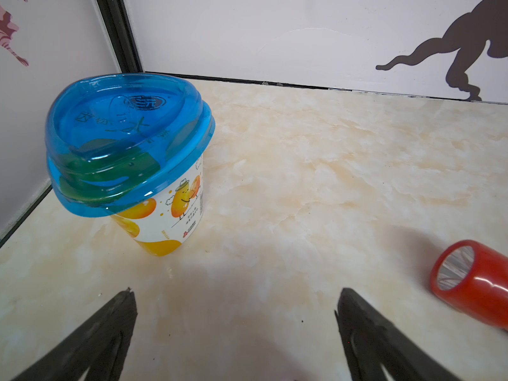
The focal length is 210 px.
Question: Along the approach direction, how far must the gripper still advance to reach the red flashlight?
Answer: Along the gripper's pointing direction, the red flashlight lies ahead of the fingertips by 3.2 cm.

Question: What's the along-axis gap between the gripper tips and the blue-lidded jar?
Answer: Only counting the approach direction, the blue-lidded jar is forward of the fingertip plane by 5.4 cm.

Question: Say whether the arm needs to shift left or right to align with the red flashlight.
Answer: Aligning the TCP with the red flashlight requires a shift to the right.

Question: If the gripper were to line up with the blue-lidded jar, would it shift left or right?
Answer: Compared with the jaws, the blue-lidded jar is off to the left.

